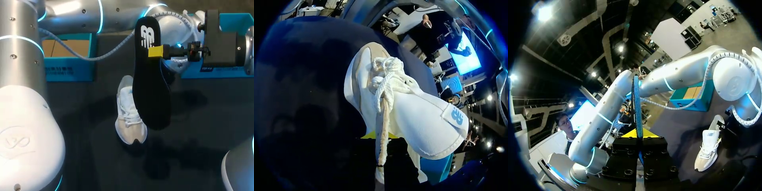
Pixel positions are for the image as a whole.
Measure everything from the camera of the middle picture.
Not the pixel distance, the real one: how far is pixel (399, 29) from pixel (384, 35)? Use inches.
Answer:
116.1 in
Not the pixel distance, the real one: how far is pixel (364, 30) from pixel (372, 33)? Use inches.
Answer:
1.7 in
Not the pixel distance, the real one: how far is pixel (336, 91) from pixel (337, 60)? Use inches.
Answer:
3.4 in
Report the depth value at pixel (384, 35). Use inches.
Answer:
14.2 in
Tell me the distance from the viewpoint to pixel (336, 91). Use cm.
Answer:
16.7 cm
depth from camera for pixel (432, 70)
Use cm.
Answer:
352.0 cm
